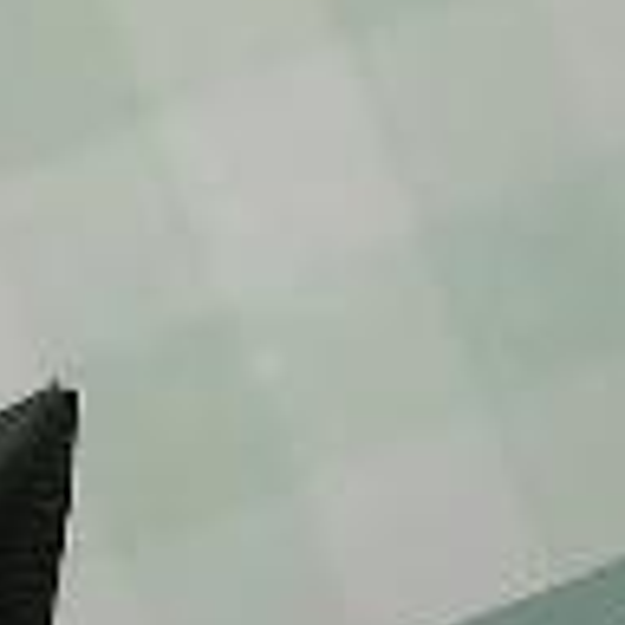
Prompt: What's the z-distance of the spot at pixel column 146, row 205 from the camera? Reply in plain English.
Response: The camera sees the spot at pixel column 146, row 205 at a depth of 12.0 inches.

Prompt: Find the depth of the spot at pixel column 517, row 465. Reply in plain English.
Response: As far as I can tell, the spot at pixel column 517, row 465 is 12.4 inches from the camera.

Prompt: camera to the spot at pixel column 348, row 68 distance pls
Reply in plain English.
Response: Seen from the camera, the spot at pixel column 348, row 68 lies at a depth of 11.9 inches.

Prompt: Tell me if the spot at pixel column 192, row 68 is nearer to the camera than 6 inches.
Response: no

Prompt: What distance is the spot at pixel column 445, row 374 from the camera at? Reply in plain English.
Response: The picture puts the spot at pixel column 445, row 374 at a depth of 12.3 inches.

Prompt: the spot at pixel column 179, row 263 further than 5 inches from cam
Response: yes

